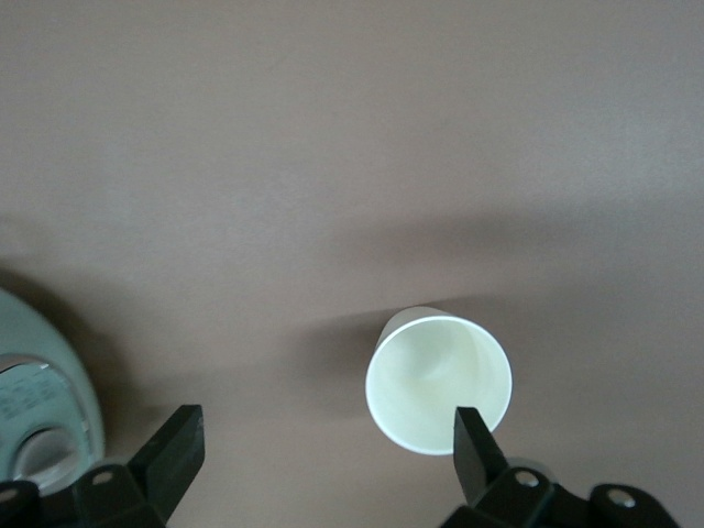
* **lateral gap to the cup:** Right 2.7 inches.
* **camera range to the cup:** 12.0 inches.
